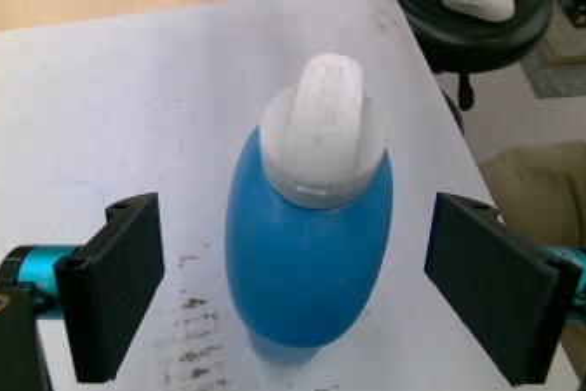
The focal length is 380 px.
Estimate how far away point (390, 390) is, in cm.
23.8
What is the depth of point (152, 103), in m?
0.340
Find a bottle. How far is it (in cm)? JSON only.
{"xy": [310, 205], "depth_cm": 10.0}
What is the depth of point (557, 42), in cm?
129.2
